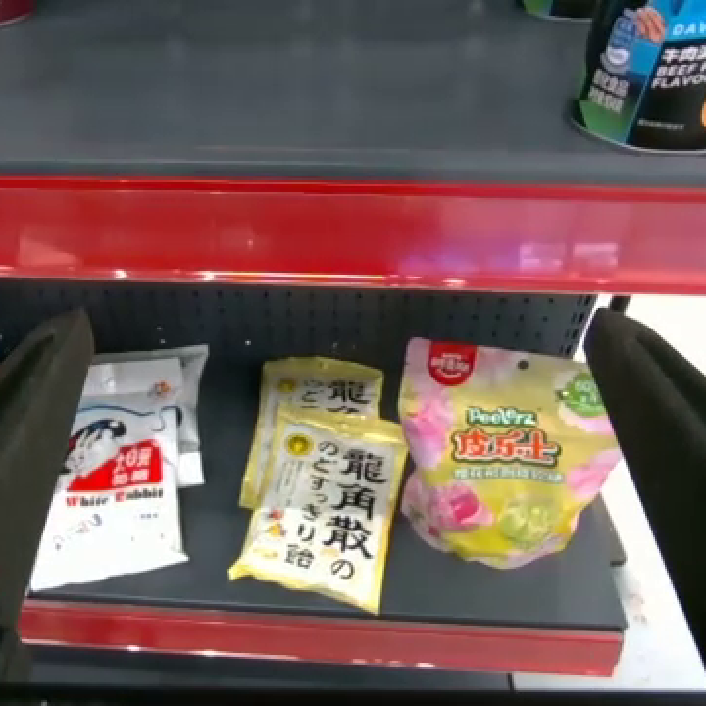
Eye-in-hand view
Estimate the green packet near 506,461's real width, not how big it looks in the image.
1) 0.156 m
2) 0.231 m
1
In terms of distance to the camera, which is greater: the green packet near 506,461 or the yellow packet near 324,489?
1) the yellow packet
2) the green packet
1
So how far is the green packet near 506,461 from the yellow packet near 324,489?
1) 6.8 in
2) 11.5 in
1
